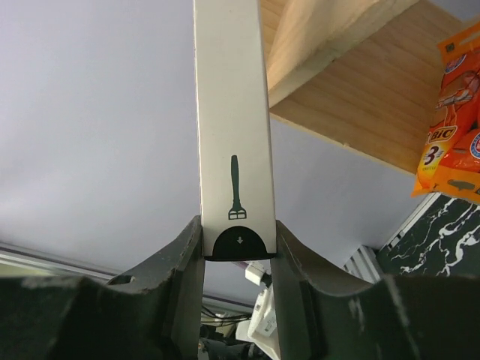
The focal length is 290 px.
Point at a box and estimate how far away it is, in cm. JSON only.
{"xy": [232, 127], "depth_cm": 12.5}
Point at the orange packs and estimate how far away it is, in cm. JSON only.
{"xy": [454, 142], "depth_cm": 27.0}
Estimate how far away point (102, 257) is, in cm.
70.1
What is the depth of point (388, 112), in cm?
32.0
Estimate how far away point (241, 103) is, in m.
0.13
